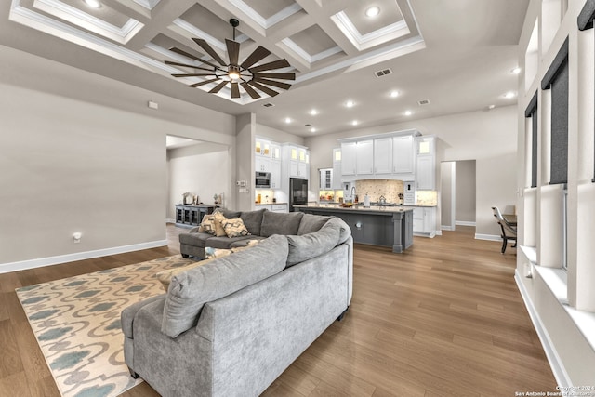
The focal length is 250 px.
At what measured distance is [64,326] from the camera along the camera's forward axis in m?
2.30

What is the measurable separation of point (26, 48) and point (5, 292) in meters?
3.67

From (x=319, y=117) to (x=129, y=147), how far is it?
4937 millimetres

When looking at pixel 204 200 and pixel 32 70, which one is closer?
pixel 32 70

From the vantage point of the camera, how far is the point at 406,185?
754 centimetres

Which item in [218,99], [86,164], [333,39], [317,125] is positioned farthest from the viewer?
[317,125]

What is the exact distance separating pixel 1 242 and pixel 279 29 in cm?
530

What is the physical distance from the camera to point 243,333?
4.27 ft

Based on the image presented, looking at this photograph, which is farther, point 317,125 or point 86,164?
point 317,125

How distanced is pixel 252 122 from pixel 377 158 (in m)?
3.94

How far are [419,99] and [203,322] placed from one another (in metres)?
6.56

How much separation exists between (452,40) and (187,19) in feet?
12.7

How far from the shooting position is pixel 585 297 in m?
1.38

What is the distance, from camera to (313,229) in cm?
348

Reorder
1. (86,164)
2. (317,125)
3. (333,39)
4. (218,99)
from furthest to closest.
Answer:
1. (317,125)
2. (218,99)
3. (86,164)
4. (333,39)

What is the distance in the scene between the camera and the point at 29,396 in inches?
59.9

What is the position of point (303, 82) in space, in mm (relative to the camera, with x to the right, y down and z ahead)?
(123, -2368, 5062)

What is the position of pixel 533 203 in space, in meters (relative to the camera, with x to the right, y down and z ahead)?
(2.80, 0.06, 2.95)

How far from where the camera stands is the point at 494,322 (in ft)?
7.94

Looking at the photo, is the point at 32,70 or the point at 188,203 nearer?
the point at 32,70

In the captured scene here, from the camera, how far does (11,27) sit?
3.41 m

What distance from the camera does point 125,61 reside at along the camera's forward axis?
4.24 m

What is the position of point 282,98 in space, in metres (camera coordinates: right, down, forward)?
(-0.37, -2.39, 5.92)
